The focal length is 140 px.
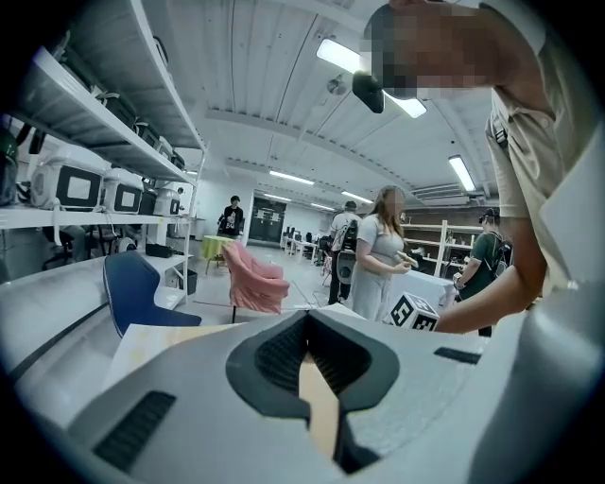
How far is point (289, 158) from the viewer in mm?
3285

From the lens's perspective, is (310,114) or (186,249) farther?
(310,114)

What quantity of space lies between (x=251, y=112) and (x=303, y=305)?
129.11 inches

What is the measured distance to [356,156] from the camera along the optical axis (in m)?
2.600

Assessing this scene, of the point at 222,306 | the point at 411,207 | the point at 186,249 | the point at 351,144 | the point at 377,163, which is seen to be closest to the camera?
the point at 186,249

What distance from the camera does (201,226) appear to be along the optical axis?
4.197 metres

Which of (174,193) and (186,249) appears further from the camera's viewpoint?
(186,249)

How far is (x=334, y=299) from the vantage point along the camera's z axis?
228.2 cm

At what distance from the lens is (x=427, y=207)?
136.07 inches

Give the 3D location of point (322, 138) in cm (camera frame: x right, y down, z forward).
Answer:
(35.7, -192.3, 233.7)

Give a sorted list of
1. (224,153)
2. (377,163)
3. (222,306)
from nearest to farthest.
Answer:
(222,306), (377,163), (224,153)

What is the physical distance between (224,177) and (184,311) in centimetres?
456.7

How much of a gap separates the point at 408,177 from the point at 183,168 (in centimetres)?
434.7

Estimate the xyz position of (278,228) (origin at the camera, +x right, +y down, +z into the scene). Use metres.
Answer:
(-0.918, -0.450, 5.095)

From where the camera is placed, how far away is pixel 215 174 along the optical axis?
4255mm

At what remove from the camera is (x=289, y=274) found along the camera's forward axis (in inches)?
137.09

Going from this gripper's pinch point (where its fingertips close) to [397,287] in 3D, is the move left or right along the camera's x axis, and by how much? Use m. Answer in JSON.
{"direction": "right", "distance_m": 1.328}

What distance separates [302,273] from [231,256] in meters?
2.783

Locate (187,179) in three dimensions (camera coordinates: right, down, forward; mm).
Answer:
(-1135, -603, 1106)

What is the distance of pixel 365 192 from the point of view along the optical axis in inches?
179.65

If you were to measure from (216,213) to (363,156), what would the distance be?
185.26 inches

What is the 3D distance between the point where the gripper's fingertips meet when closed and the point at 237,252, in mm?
1633

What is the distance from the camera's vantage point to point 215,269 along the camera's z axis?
272.1 centimetres

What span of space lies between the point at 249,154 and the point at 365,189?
3695 millimetres

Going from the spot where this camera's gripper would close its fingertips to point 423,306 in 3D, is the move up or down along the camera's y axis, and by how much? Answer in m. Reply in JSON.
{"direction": "down", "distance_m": 0.068}

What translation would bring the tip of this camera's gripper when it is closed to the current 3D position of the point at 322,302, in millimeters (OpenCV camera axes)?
(323, 1017, 2250)
